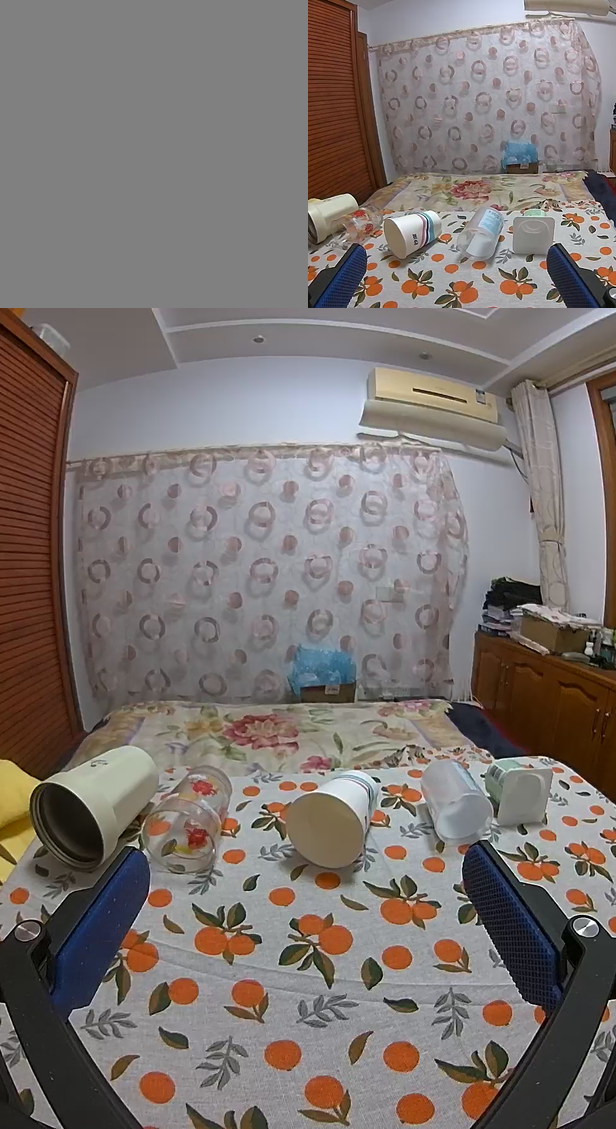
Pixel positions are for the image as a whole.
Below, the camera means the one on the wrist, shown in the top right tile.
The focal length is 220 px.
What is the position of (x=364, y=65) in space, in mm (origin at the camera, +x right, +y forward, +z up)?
(-1026, 2085, 988)

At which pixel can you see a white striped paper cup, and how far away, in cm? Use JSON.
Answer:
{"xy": [411, 231], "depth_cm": 32.1}

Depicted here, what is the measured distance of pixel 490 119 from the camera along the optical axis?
7.187ft

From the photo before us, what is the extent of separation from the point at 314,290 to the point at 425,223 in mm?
296

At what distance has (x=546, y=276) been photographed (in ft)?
0.82

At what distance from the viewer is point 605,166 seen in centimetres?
198.3

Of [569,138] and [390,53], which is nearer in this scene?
[569,138]

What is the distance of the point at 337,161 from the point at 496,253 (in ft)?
3.72

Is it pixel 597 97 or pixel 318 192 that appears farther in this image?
pixel 597 97

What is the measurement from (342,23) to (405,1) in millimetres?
1377

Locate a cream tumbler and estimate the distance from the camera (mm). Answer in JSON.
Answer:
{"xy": [327, 217], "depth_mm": 388}

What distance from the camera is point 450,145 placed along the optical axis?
2328mm

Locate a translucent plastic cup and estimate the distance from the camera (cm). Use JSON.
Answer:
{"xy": [480, 232], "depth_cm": 30.0}

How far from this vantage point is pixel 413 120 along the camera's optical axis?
7.712ft

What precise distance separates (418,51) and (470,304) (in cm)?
239.4

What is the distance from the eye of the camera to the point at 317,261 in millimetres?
316

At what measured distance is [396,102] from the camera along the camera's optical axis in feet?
7.69

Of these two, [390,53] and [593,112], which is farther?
[390,53]

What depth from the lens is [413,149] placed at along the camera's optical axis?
2.42m

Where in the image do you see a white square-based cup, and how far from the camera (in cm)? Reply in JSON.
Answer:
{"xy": [532, 235], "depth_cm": 30.2}

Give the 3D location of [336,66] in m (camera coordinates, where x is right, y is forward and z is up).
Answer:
(-0.762, 1.143, 0.572)
